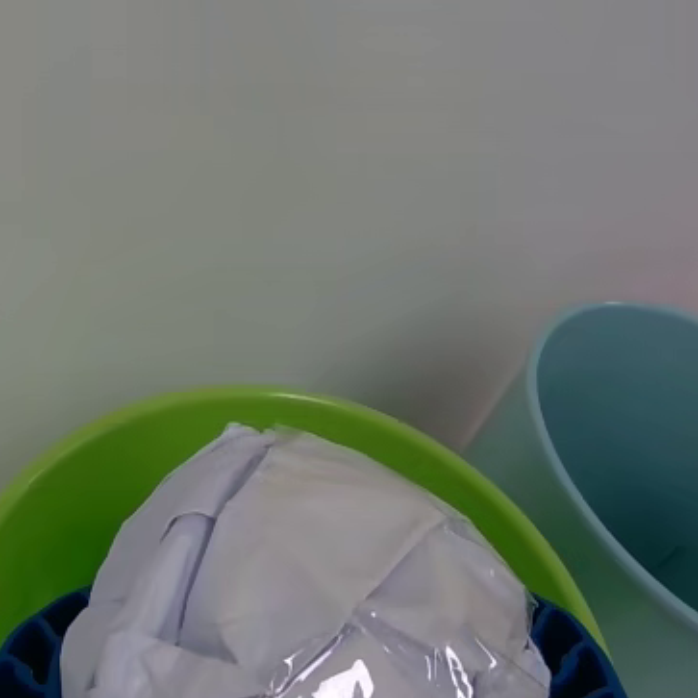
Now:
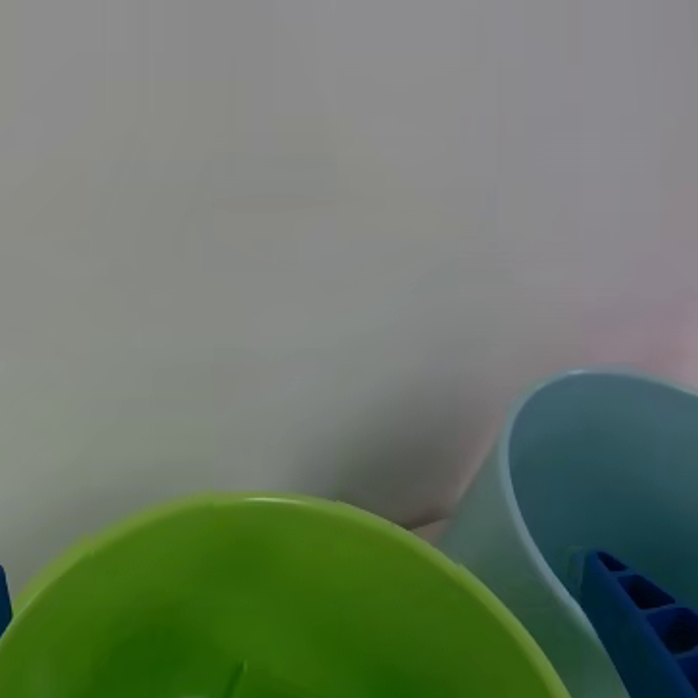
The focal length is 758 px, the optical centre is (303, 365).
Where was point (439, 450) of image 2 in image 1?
[455, 389]
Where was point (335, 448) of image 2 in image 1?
[350, 378]
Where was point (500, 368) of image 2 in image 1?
[524, 305]
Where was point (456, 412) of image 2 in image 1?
[476, 349]
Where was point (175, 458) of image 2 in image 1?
[187, 375]
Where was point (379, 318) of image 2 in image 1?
[406, 240]
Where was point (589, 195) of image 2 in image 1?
[633, 122]
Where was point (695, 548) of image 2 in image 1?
out of view
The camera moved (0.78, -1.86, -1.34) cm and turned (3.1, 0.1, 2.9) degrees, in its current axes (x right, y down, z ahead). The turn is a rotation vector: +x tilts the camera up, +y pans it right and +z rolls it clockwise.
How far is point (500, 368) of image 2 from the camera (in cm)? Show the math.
Match in image 1: (524, 305)
Lens distortion: small
With the camera's turn undone = (524, 305) rotated by (-3.1, -0.1, -2.9) degrees = (520, 335)
Shift in y = 335 − 368 = -33 px
Pixels from centre = 335 − 365 = -30 px
Depth = (focal length × move down − pixels from centre × move ahead) ÷ shift = (758 × (-1.86) − (-30) × (-1.34)) ÷ (-33) = (-1409.88 − 40.2) ÷ (-33) = -1450.08 ÷ (-33) = 43.9 cm
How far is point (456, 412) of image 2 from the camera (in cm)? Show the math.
Match in image 1: (476, 349)
Lens distortion: small
With the camera's turn undone = (476, 349) rotated by (-3.1, -0.1, -2.9) degrees = (475, 381)
Shift in y = 381 − 412 = -31 px
Pixels from centre = 381 − 365 = 16 px
Depth = (focal length × move down − pixels from centre × move ahead) ÷ shift = (758 × (-1.86) − 16 × (-1.34)) ÷ (-31) = (-1409.88 − (-21.44)) ÷ (-31) = -1388.44 ÷ (-31) = 44.8 cm
